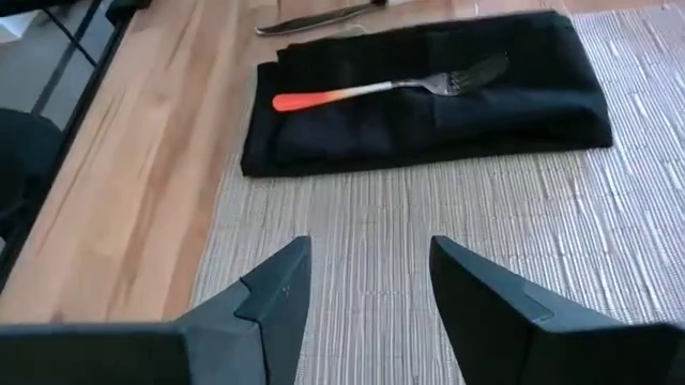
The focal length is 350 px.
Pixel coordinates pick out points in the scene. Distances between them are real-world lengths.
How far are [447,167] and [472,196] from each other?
2.6cm

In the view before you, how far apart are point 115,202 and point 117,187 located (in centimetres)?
1.5

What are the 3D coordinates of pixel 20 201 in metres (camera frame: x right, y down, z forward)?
(-0.279, 0.007, 0.296)

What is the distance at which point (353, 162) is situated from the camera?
0.777ft

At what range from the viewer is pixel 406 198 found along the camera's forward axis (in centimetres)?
22.7

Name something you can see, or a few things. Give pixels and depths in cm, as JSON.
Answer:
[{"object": "fork", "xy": [386, 88], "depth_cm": 25.8}]

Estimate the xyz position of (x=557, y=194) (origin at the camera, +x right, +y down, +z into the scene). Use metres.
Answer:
(0.130, 0.000, 0.208)

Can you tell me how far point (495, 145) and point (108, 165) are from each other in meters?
0.312

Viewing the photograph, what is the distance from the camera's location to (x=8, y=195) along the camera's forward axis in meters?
0.303

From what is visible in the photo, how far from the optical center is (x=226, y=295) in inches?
2.60

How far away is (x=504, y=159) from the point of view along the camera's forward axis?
22.6 cm

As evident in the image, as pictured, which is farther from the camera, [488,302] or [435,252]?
[435,252]

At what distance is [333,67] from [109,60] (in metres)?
0.276

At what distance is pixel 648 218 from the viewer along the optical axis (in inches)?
7.54

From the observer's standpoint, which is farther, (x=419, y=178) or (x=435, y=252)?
(x=419, y=178)

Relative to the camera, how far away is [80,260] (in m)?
0.254

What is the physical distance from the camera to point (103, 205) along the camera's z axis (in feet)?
0.906

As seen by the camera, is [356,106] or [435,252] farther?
[356,106]
